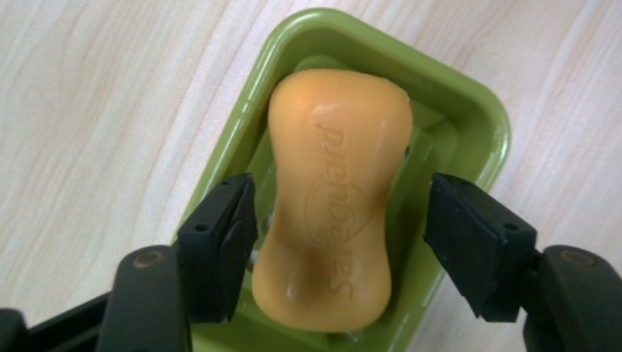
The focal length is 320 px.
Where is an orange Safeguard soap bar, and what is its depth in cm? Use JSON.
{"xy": [339, 116], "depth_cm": 9.9}
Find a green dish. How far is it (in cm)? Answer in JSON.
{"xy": [320, 40], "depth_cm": 11.3}
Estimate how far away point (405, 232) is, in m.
0.13
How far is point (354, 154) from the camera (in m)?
0.10
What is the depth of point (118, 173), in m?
0.14
